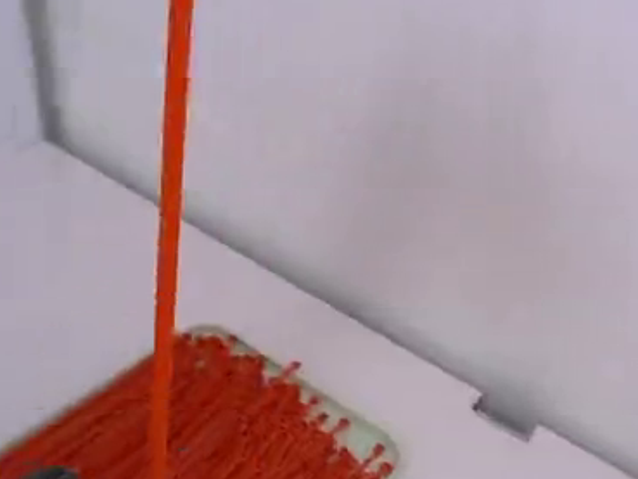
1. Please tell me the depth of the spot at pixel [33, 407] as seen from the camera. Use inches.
24.6 in or so.
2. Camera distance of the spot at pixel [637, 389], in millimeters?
It's 605 mm away.
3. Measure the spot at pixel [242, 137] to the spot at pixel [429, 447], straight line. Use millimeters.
~403 mm
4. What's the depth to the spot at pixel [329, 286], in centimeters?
About 80.8 cm from the camera.
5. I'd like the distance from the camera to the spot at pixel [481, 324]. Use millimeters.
That's 691 mm.
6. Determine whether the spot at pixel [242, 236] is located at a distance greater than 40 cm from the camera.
yes
